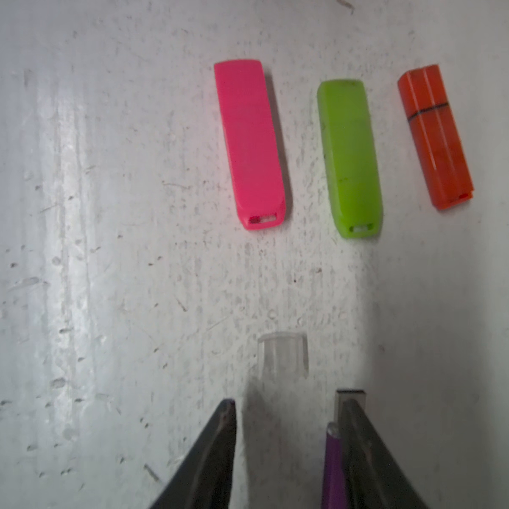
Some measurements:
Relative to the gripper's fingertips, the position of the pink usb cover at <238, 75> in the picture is higher.
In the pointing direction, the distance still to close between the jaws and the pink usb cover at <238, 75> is 5.7 centimeters.
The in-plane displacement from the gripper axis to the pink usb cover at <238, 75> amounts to 1.9 centimeters to the left and 9.5 centimeters up.
